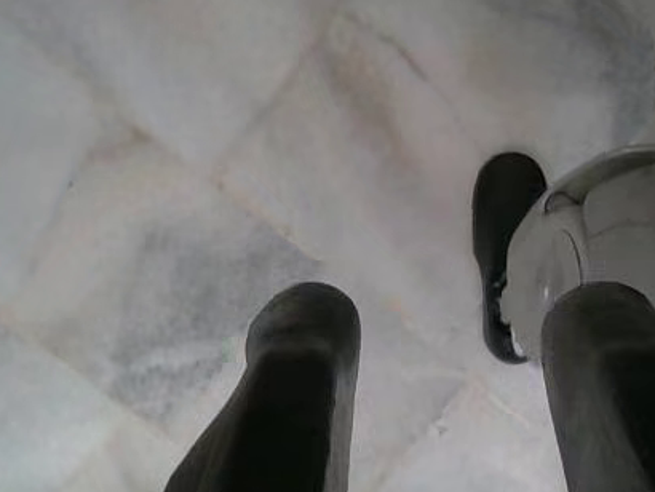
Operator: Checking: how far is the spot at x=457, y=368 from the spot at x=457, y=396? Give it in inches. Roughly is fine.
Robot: Approximately 1 in.
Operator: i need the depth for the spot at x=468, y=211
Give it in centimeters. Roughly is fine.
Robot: I'd estimate 58 cm.
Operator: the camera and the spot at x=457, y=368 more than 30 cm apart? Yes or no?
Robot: Yes
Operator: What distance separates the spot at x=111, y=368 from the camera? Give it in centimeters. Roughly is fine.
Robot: Roughly 66 cm.
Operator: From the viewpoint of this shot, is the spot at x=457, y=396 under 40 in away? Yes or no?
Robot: Yes
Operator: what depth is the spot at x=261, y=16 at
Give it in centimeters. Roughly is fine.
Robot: Looks like 60 cm.
